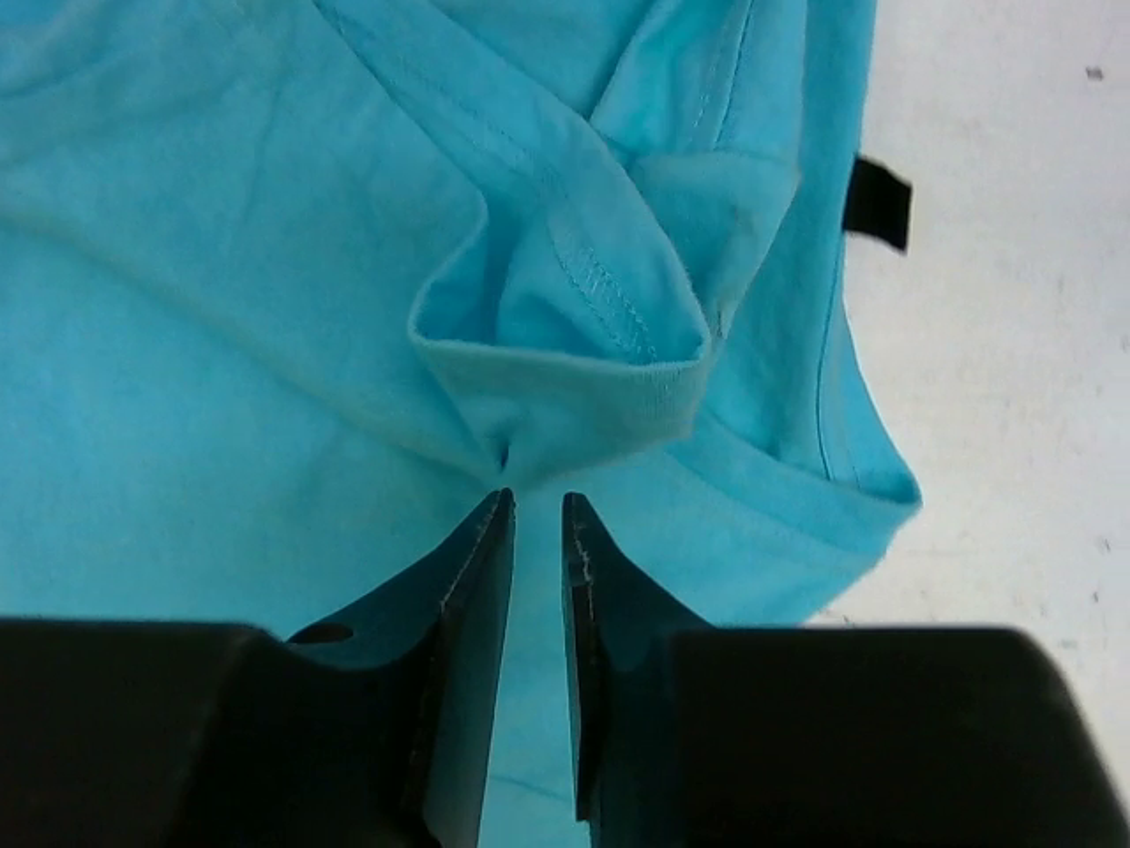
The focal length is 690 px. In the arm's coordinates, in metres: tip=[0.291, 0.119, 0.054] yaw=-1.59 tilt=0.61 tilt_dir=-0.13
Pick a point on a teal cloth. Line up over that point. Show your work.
Teal cloth: pixel (355, 265)
Where the gripper would land: (532, 471)
Error right in the picture ≈ -0.043 m
Error up in the picture ≈ 0.049 m
Picture right, in the arm's axes = (cos(yaw), sin(yaw)) = (cos(-1.59), sin(-1.59)) = (-0.019, -1.000)
Picture up, in the arm's axes = (-sin(yaw), cos(yaw)) = (1.000, -0.019)
Move = error right × picture right + error up × picture up = -0.043 × (-0.019, -1.000) + 0.049 × (1.000, -0.019) = (0.050, 0.042) m
Target = tip + move = (0.291, 0.119) + (0.050, 0.042) = (0.341, 0.161) m
Distance to move = √(0.050² + 0.042²) = 0.065 m
Lined up before moving (within 0.02 m)? 0.065 ≥ 0.02, so no
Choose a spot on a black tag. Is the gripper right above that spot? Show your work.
Black tag: pixel (876, 211)
Where the gripper would land: (532, 471)
Error right in the picture ≈ 0.079 m
Error up in the picture ≈ 0.064 m
Picture right, in the arm's axes = (cos(yaw), sin(yaw)) = (cos(-1.59), sin(-1.59)) = (-0.019, -1.000)
Picture up, in the arm's axes = (-sin(yaw), cos(yaw)) = (1.000, -0.019)
Move = error right × picture right + error up × picture up = 0.079 × (-0.019, -1.000) + 0.064 × (1.000, -0.019) = (0.062, -0.080) m
Target = tip + move = (0.291, 0.119) + (0.062, -0.080) = (0.353, 0.039) m
Distance to move = √(0.062² + (-0.080)²) = 0.101 m
Lined up (within 0.02 m)? 0.101 ≥ 0.02, so no
